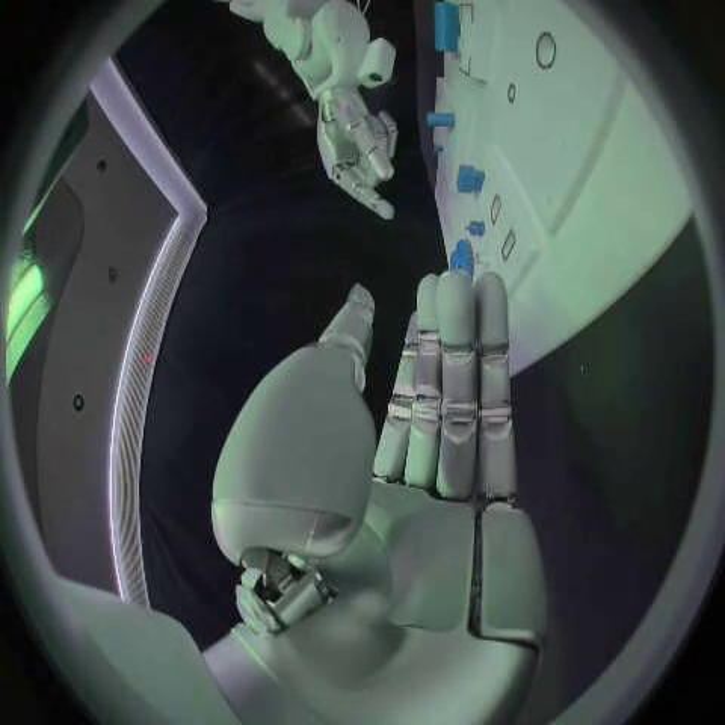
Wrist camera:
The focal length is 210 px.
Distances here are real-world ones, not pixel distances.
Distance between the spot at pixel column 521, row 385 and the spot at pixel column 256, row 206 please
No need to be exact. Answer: 182 centimetres
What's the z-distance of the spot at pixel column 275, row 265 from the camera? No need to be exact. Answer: 102 centimetres
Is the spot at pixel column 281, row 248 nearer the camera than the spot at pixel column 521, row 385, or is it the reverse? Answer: the spot at pixel column 521, row 385
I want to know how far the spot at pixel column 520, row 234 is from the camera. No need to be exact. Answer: 12 centimetres
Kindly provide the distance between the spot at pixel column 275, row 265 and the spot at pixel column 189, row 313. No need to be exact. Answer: 75 centimetres
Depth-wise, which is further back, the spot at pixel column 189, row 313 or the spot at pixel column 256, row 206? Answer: the spot at pixel column 256, row 206
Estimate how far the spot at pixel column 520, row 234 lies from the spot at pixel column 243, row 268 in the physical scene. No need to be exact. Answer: 136 centimetres
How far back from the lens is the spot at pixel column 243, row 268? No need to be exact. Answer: 108 centimetres
